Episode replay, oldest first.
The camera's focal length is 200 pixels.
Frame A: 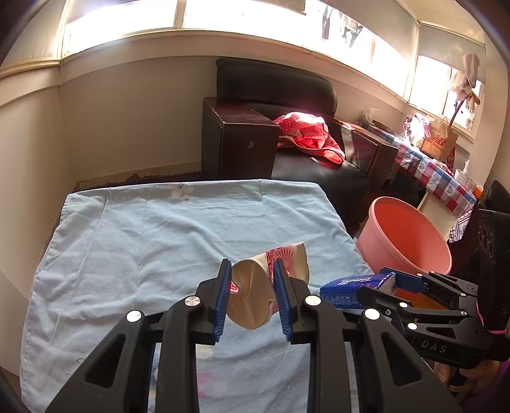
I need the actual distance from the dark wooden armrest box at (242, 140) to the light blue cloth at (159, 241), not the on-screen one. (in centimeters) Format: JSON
{"value_cm": 41.4}
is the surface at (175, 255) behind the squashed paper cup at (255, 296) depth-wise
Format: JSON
{"value": true}
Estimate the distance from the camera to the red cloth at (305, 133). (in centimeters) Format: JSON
{"value_cm": 90.0}
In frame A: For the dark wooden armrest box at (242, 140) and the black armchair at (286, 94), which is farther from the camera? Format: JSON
{"value": "black armchair"}
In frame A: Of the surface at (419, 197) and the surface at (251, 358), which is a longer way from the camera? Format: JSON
{"value": "surface at (419, 197)"}
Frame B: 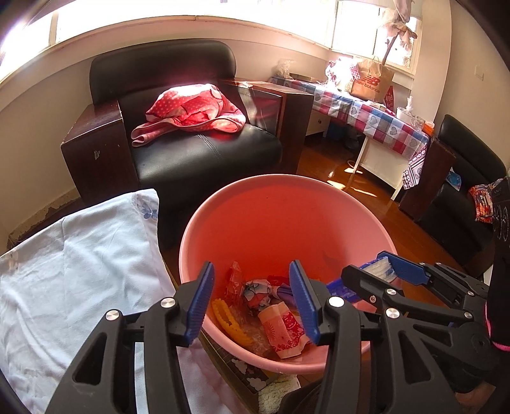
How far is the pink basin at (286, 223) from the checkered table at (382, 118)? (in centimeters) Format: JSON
{"value_cm": 115.3}
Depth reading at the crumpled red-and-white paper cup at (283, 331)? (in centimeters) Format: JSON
{"value_cm": 23.8}
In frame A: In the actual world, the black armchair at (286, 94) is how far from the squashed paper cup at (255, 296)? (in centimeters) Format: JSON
{"value_cm": 115.8}
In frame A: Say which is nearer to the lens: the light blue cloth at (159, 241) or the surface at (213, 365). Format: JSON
{"value": "surface at (213, 365)"}
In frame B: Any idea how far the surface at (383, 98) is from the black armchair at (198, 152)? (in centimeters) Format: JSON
{"value_cm": 154.4}
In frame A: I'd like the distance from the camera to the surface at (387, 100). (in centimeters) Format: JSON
{"value_cm": 139.9}
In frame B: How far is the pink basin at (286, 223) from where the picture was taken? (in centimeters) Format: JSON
{"value_cm": 28.5}
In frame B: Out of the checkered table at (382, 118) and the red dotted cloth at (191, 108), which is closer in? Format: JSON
{"value": "red dotted cloth"}
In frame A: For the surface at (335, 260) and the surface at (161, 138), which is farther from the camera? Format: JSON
{"value": "surface at (161, 138)"}
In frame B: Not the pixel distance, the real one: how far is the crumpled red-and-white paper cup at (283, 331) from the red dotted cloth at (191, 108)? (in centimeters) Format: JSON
{"value_cm": 81.1}
